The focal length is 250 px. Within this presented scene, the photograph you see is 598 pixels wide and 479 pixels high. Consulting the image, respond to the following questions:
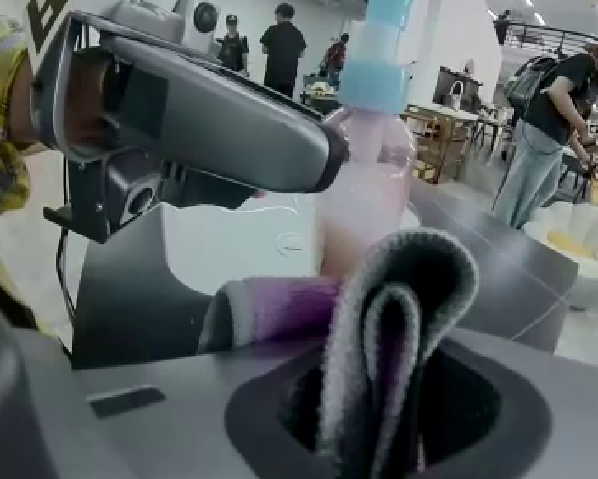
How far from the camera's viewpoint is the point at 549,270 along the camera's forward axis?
20.4cm

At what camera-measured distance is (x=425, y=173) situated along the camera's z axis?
7.553 ft

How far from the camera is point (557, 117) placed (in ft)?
2.32

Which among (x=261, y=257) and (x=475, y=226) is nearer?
(x=261, y=257)

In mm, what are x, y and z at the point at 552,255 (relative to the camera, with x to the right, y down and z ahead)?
(334, 38, 224)

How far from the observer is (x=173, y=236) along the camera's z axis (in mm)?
272

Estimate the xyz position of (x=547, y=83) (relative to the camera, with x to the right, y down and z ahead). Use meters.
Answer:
(1.229, -0.813, 0.687)

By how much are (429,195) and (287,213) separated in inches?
9.87

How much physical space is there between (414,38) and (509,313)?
4.25 m

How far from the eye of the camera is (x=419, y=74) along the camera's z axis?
239.4 cm

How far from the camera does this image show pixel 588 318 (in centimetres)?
79.2

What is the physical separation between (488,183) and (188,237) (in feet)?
9.25

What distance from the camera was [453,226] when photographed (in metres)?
0.30

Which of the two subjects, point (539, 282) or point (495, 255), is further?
point (495, 255)

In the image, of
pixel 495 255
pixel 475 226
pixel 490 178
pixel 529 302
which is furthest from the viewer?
pixel 490 178

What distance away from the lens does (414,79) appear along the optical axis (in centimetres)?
248.7

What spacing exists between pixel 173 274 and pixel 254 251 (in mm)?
76
